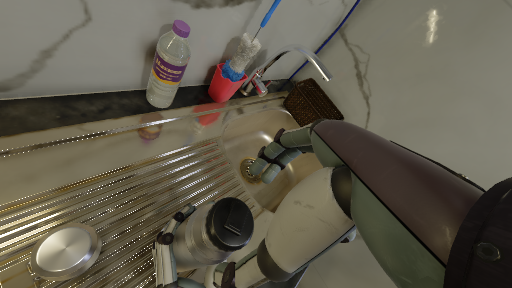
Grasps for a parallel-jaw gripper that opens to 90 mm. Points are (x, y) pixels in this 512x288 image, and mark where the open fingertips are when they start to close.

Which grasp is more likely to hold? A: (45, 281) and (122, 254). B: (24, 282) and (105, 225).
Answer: B

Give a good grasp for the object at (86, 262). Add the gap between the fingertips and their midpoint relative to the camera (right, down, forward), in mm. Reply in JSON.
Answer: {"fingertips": [[29, 286], [101, 223]], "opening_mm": 87, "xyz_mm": [-252, 145, 258]}

